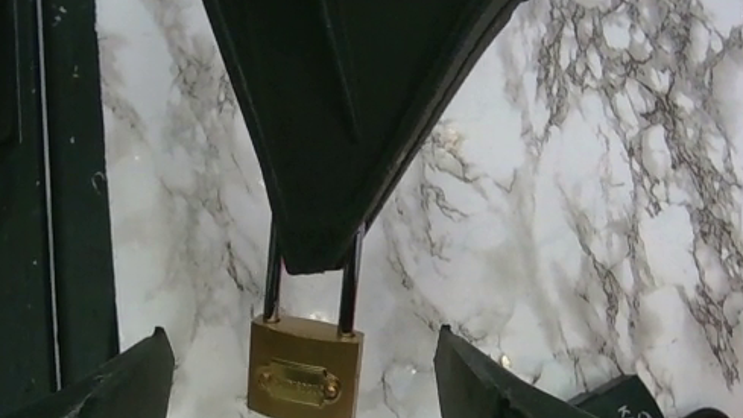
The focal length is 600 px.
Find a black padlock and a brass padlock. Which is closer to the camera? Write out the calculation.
Black padlock: pixel (623, 403), depth ≈ 34.3 cm
Brass padlock: pixel (303, 361), depth ≈ 15.3 cm
Compare the depths: 15.3 < 34.3
Closer to the camera: brass padlock
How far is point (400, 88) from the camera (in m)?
0.126
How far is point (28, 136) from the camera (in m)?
0.351
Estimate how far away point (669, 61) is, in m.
0.430
